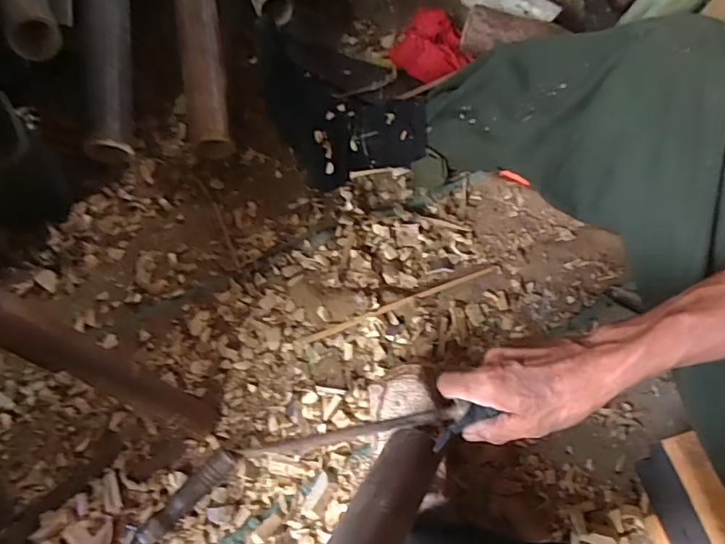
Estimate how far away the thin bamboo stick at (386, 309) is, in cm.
61.6
